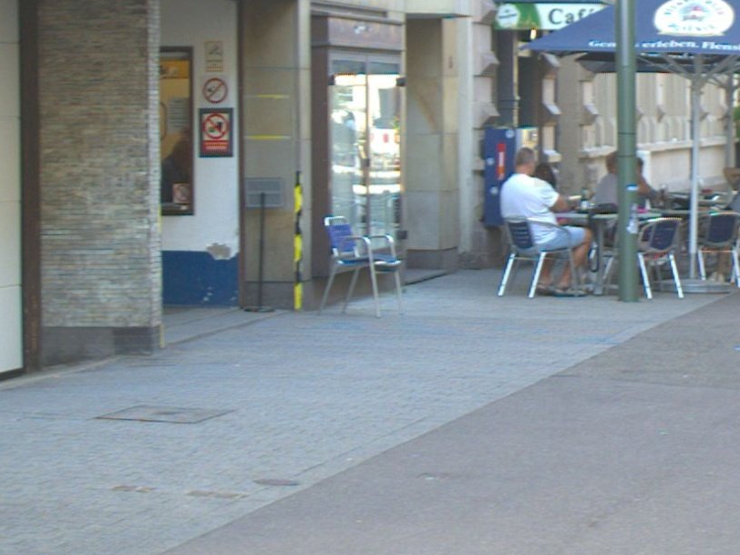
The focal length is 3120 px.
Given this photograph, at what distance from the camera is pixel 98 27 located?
20812mm

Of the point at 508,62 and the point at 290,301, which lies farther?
the point at 508,62

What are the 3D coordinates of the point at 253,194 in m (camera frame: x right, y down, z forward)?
(-0.95, -0.68, 25.64)

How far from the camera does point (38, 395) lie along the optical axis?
17.3 metres

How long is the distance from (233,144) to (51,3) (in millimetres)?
4988

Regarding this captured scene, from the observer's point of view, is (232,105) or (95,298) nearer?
(95,298)

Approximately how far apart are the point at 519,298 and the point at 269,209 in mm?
3108

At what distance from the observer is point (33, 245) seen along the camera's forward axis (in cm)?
2066

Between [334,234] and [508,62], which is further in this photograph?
[508,62]

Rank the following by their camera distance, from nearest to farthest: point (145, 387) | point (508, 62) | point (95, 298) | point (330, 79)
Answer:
point (145, 387) < point (95, 298) < point (330, 79) < point (508, 62)

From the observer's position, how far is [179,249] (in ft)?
68.7

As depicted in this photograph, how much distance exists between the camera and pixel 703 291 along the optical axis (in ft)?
95.0

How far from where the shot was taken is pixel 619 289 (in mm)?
28771

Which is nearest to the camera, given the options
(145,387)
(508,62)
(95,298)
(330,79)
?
(145,387)

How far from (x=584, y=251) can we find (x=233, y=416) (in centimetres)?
1186

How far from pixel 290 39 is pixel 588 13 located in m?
8.30

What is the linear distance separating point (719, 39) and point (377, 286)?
381 centimetres

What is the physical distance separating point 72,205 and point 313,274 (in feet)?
16.1

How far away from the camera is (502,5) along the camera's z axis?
1284 inches

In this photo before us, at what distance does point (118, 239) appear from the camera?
2086 centimetres

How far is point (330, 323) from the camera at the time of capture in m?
24.4

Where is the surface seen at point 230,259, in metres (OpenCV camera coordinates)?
(-1.15, -0.15, 25.71)

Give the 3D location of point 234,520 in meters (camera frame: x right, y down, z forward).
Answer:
(-0.54, 0.96, 12.39)
